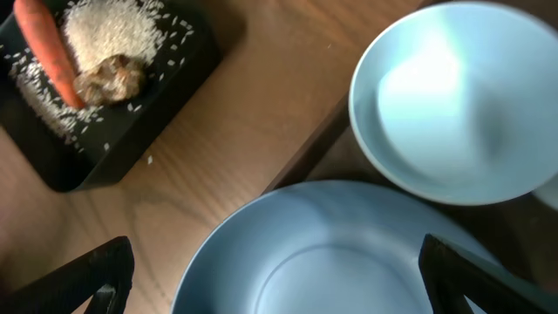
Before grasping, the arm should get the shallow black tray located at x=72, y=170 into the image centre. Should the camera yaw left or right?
Left.
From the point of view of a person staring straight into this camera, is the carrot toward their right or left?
Right.
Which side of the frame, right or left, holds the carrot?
Left.
